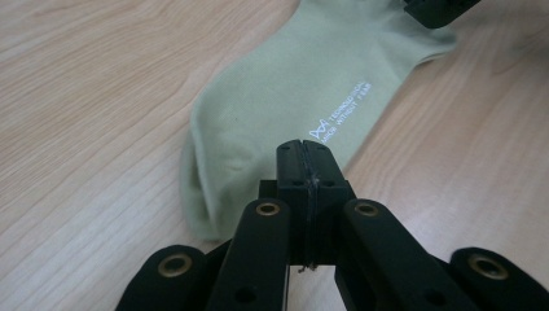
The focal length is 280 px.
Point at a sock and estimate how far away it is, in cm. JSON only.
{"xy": [310, 88], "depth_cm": 15.4}
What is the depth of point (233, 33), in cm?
17.2
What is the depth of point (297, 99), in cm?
14.9
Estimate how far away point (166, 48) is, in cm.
16.4
